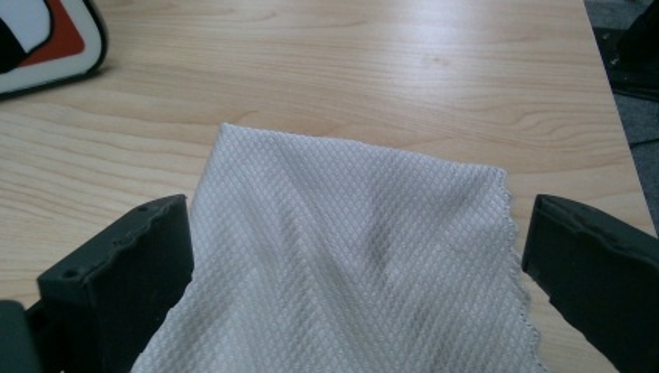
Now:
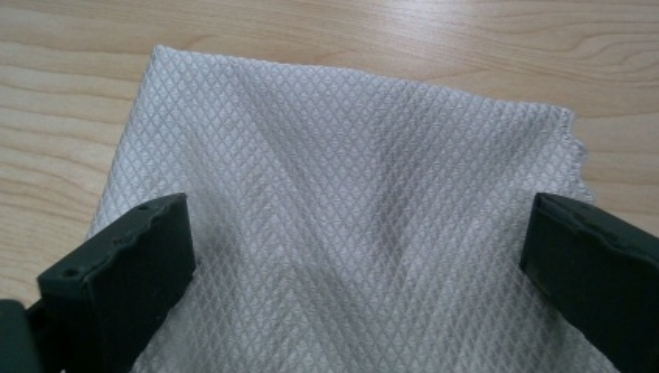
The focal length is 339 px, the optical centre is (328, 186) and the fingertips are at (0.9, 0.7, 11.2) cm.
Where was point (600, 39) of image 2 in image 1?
[536, 116]
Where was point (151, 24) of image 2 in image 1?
[213, 102]
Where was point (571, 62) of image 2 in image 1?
[513, 133]
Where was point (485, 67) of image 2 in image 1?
[451, 136]
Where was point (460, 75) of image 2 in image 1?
[433, 141]
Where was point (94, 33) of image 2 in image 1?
[173, 109]
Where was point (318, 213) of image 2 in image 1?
[330, 237]
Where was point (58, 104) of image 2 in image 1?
[150, 160]
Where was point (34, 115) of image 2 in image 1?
[134, 168]
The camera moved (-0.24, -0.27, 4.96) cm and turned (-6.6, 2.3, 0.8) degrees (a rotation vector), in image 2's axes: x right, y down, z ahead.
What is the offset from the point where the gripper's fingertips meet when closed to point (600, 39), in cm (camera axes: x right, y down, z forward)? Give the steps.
Match in image 1: (536, 116)
Lens distortion: small
Without the rotation = (536, 116) rotated by (6.6, -2.3, -0.8) degrees = (523, 73)
Parallax in x = 523 - 600 = -77 px
Pixels from centre = 523 - 328 = 195 px
Depth = (focal length × move right - pixels from centre × move ahead) / parallax = (339 × (-0.24) - 195 × 4.96) / (-77) = (-81.36 - 967.2) / (-77) = -1048.56 / (-77) = 13.6 cm
Right of the camera = (x - centre x) × depth / focal length = (600 - 328) × 13.6 / 339 = 10.9 cm
Down from the camera = (y - centre y) × depth / focal length = (39 - 186) × 13.6 / 339 = -5.9 cm
Offset = (right, down, depth) - fingertips = (10.9, -5.9, 13.6) - (0.9, 0.7, 11.2) = (10.0, -6.6, 2.4) cm
Would the fingertips close on that exact spot? no
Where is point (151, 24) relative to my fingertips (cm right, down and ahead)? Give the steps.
Match in image 1: (213, 102)
Lens distortion: small
Without the rotation = (213, 102) rotated by (6.6, -2.3, -0.8) degrees = (192, 59)
Parallax in x = 192 - 151 = 41 px
Pixels from centre = 192 - 328 = -136 px
Depth = (focal length × move right - pixels from centre × move ahead) / parallax = (339 × (-0.24) - (-136) × 4.96) / 41 = (-81.36 - (-674.56)) / 41 = 593.2 / 41 = 14.5 cm
Right of the camera = (x - centre x) × depth / focal length = (151 - 328) × 14.5 / 339 = -7.6 cm
Down from the camera = (y - centre y) × depth / focal length = (24 - 186) × 14.5 / 339 = -6.9 cm
Offset = (right, down, depth) - fingertips = (-7.6, -6.9, 14.5) - (0.9, 0.7, 11.2) = (-8.5, -7.6, 3.3) cm
Would the fingertips close on that exact spot? no
